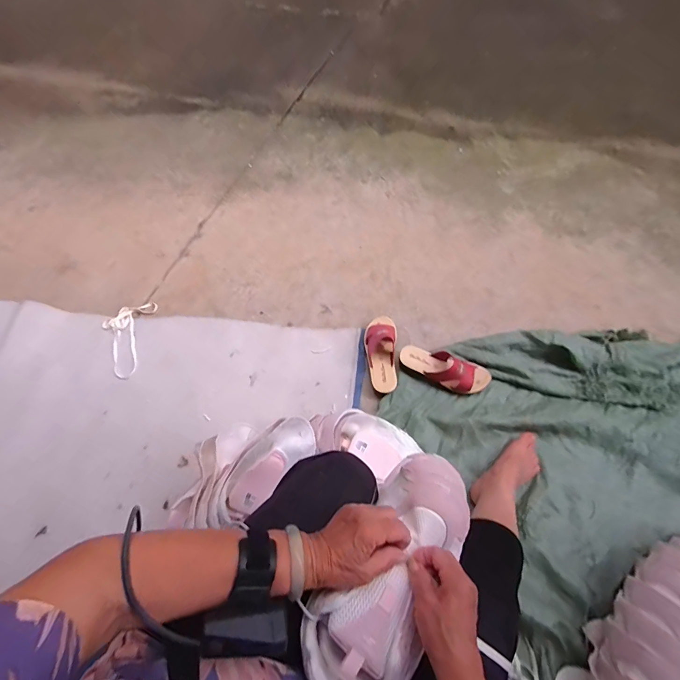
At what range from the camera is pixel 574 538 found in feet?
2.469

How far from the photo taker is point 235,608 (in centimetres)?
32.8

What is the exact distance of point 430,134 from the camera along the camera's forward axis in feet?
4.839

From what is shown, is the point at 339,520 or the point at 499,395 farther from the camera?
the point at 499,395

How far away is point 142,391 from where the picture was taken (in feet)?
3.141

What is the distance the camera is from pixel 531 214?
1244 millimetres

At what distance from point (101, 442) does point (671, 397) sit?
140.5 cm

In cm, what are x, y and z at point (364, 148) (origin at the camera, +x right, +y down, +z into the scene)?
(9.7, -77.2, 146.1)

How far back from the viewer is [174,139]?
4.989ft

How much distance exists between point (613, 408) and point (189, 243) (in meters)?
1.319

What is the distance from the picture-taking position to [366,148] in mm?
1462

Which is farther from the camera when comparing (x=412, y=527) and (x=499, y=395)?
(x=499, y=395)

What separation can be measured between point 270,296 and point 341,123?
944mm

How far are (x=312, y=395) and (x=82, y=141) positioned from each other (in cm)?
154.5

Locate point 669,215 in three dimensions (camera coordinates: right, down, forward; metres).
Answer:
(1.117, -0.421, 1.227)

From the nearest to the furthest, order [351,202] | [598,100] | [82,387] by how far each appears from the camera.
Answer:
1. [82,387]
2. [351,202]
3. [598,100]

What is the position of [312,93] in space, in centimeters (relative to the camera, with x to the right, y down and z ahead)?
(-12.8, -115.7, 169.7)

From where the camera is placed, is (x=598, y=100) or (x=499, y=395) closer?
(x=499, y=395)

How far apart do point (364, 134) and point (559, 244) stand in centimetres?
88.4

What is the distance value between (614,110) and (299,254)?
1.552m

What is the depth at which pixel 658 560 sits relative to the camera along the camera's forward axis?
66.1 centimetres

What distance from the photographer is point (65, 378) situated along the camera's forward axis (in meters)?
0.987

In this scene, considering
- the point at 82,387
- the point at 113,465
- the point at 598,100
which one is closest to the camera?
the point at 113,465
